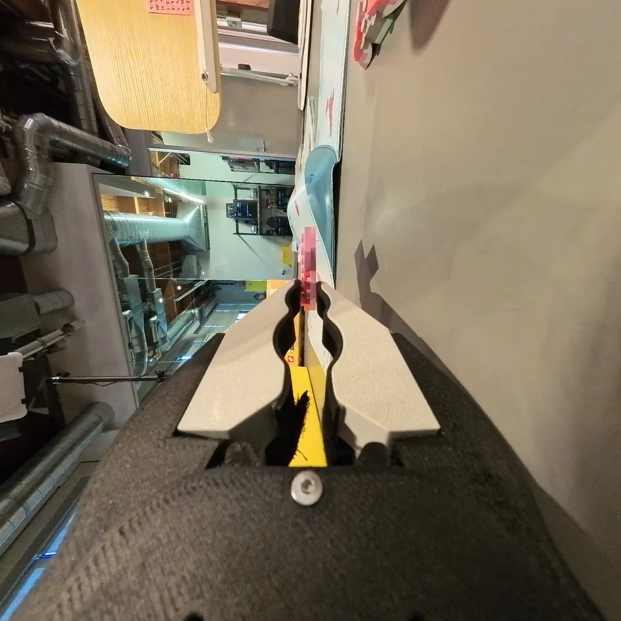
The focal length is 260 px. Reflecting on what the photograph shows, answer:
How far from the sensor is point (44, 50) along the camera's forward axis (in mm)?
2239

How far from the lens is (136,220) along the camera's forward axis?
3934 millimetres

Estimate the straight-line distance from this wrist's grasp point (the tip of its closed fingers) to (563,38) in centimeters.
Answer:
11.9

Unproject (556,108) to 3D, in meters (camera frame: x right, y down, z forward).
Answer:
(0.049, -0.040, 0.052)

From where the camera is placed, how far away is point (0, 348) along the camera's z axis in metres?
0.74

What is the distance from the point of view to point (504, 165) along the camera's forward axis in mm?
64

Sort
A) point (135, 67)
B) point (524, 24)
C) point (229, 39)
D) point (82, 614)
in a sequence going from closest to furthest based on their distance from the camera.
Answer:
1. point (82, 614)
2. point (524, 24)
3. point (135, 67)
4. point (229, 39)

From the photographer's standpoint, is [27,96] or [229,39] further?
[229,39]

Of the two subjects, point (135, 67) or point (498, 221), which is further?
point (135, 67)

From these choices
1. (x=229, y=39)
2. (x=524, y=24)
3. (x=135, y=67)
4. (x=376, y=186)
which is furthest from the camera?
(x=229, y=39)

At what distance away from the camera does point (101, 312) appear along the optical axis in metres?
2.77

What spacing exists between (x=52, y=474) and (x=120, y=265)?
232.9 centimetres

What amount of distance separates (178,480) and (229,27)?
4992 mm

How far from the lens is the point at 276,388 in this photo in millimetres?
74

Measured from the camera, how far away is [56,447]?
2.44 meters

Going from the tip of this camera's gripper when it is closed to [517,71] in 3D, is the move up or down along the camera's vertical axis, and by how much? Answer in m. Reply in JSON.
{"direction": "up", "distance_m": 0.040}

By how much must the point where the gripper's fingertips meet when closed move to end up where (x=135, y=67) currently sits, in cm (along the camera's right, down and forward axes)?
(-30.2, -40.4, 29.7)

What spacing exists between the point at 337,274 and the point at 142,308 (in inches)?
171.74

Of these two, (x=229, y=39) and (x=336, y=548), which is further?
(x=229, y=39)

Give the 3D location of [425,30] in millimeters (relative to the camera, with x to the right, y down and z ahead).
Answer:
(43, -104, 97)

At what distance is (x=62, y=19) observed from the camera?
219.6 centimetres

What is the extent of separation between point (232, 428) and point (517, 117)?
0.328 ft

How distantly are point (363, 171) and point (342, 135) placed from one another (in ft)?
0.23

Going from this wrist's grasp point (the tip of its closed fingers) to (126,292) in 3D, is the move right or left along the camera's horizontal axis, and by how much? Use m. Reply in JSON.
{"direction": "left", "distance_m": 2.449}

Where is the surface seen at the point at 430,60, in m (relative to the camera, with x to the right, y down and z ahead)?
(0.043, -0.089, 0.093)

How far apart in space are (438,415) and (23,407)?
3.959ft

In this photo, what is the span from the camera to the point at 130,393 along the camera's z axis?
122.39 inches
